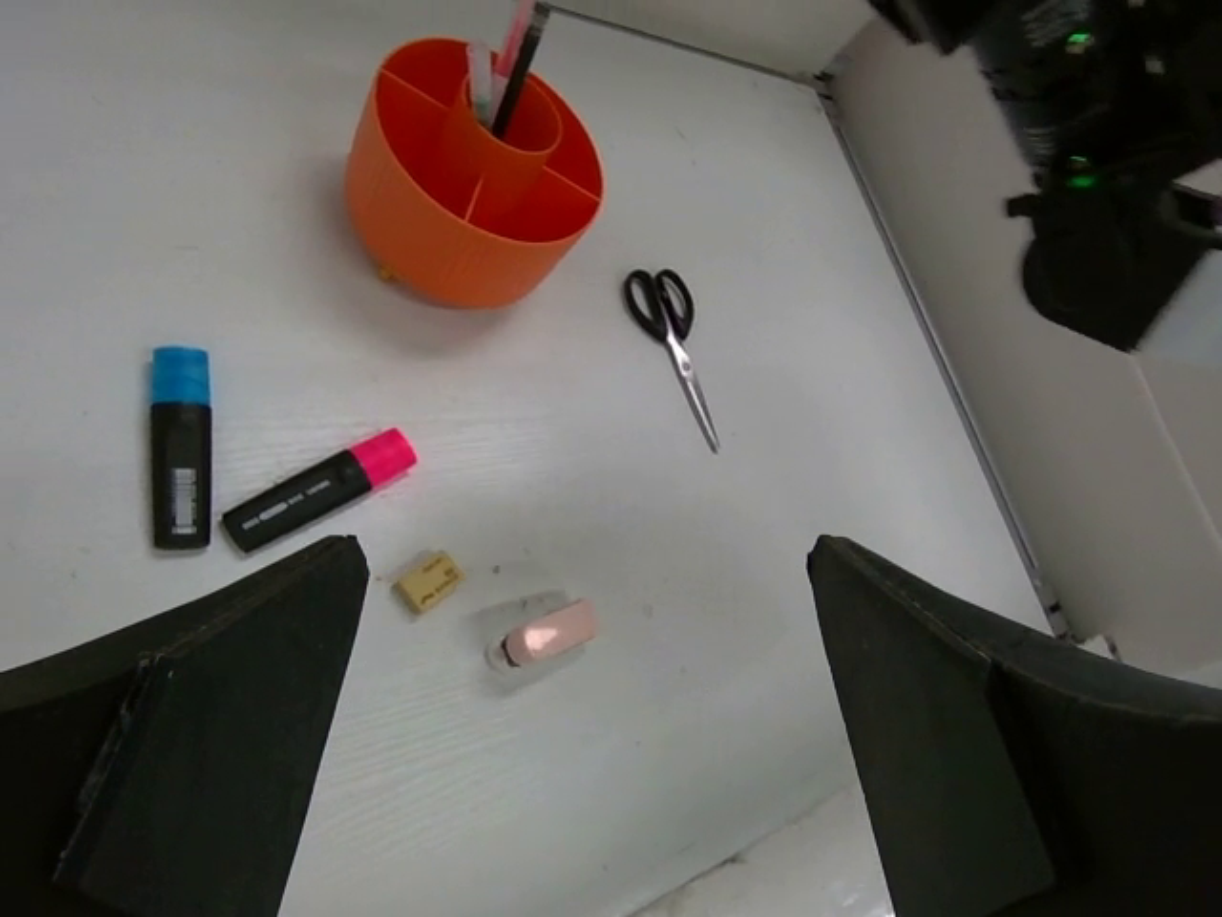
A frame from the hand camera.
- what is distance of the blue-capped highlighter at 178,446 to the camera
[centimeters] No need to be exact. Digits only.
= 36
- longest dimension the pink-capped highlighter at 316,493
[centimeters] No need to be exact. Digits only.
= 11
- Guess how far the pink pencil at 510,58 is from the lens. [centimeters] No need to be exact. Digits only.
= 42
